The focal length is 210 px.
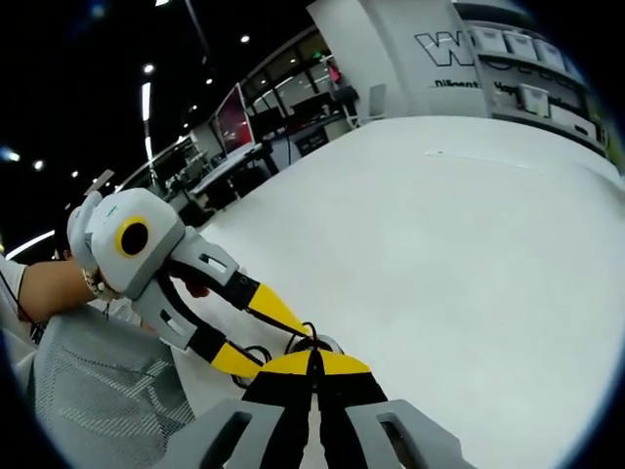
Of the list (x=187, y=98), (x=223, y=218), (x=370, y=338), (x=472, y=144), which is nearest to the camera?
(x=370, y=338)

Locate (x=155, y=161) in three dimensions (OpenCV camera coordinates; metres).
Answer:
(-3.762, -2.078, 3.472)

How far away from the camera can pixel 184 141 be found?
12.164 ft

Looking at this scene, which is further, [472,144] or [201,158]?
[201,158]

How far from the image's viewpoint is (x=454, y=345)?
11.3 centimetres

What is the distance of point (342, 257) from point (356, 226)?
57mm

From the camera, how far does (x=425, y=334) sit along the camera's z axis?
5.14 inches

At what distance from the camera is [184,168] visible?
9.022 ft

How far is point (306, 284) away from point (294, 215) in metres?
0.172

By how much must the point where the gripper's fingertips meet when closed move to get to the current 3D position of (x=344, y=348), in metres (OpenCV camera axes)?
(0.019, 0.016, 0.024)

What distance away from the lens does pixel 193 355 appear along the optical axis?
19.3cm

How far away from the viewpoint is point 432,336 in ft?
0.415

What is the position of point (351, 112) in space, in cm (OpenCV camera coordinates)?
(42.2, -161.1, 202.5)

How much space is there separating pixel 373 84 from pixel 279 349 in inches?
96.04

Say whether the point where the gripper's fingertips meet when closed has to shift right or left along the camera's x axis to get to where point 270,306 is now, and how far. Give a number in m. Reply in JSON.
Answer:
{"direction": "left", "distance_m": 0.036}

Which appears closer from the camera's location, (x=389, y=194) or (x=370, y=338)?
(x=370, y=338)

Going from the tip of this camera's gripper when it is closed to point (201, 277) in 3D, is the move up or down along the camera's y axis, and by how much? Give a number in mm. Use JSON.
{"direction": "up", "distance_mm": 41}

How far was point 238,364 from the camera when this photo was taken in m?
0.116

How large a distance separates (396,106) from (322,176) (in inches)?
74.68

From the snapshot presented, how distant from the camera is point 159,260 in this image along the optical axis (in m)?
0.126

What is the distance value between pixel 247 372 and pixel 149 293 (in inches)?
3.73

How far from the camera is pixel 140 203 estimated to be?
0.311 ft

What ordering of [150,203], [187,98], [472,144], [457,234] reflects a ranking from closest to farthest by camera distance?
[150,203], [457,234], [472,144], [187,98]

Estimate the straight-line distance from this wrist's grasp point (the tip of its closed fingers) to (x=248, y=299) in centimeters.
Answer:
5.9

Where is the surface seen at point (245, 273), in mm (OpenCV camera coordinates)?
(-98, 33, 280)

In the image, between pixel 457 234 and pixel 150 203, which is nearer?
pixel 150 203

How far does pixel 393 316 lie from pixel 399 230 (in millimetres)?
113
